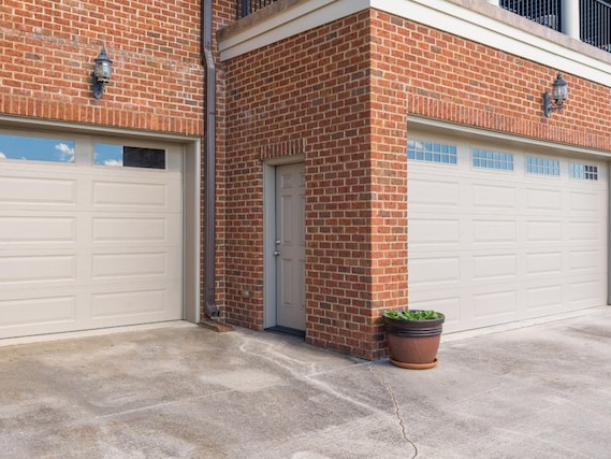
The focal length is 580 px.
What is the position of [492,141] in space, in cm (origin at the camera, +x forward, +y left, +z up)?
(748, -240, 113)

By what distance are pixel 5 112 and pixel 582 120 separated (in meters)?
7.52

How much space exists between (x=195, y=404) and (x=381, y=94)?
3.45 m

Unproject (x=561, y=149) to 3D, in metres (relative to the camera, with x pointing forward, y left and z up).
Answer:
(8.31, -3.64, 1.13)

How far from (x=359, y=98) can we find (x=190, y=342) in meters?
3.21

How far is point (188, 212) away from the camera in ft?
25.0

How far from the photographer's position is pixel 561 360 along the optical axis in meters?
5.82

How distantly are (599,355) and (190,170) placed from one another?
206 inches

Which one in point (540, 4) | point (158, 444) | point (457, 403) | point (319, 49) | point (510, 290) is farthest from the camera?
point (540, 4)

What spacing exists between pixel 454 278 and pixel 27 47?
5514 millimetres

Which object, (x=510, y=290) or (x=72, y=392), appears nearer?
(x=72, y=392)

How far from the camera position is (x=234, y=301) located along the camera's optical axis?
7.54m

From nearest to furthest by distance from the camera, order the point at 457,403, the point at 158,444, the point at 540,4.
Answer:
1. the point at 158,444
2. the point at 457,403
3. the point at 540,4

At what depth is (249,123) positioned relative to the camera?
287 inches

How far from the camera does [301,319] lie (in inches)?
272

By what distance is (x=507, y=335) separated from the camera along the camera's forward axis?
699 cm

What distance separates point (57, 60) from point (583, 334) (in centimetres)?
696

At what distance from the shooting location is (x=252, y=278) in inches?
284

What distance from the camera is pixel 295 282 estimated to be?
22.8 feet

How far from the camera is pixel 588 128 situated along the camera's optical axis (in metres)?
8.52

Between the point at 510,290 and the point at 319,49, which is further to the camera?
the point at 510,290

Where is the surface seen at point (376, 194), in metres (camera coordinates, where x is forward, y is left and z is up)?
(5.75, -0.70, 0.35)

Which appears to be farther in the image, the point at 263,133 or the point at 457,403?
the point at 263,133
